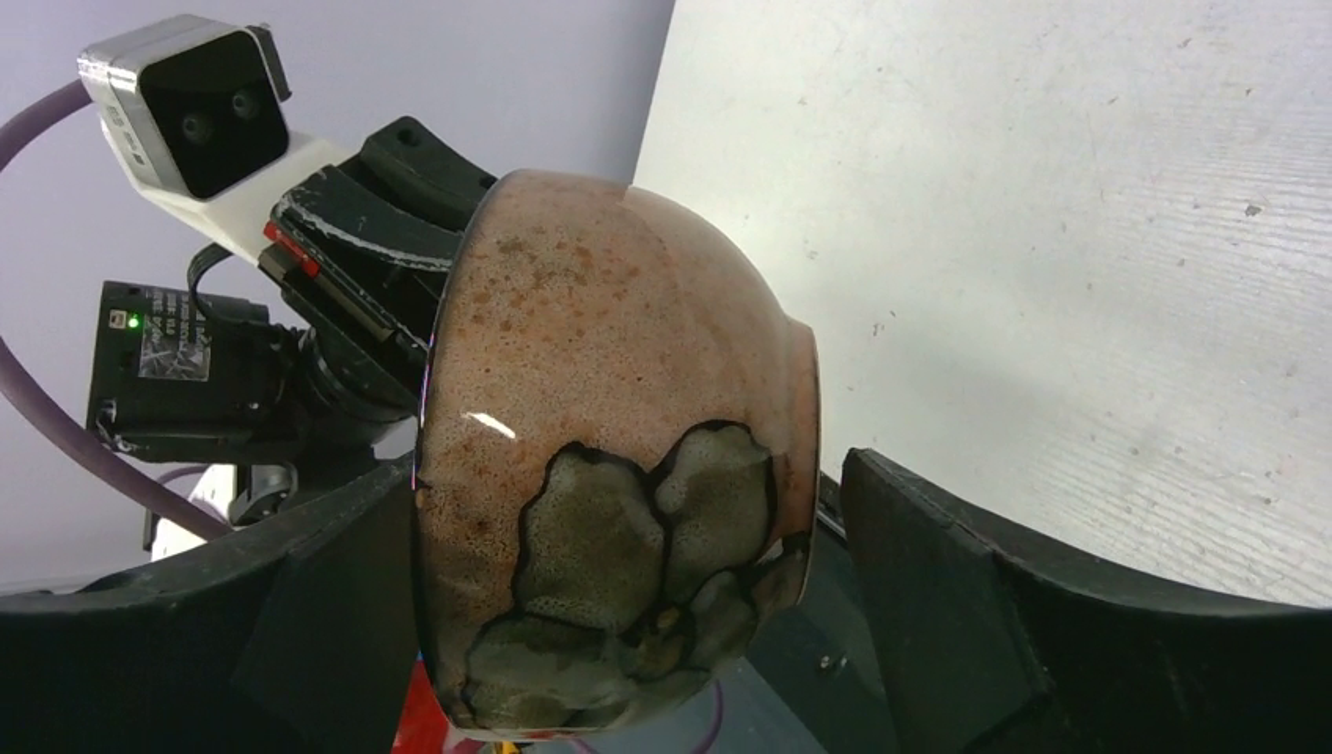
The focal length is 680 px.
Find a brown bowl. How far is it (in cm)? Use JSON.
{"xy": [618, 456], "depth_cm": 10.7}
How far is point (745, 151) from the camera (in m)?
0.571
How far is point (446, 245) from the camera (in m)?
0.203
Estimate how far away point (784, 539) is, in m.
0.124
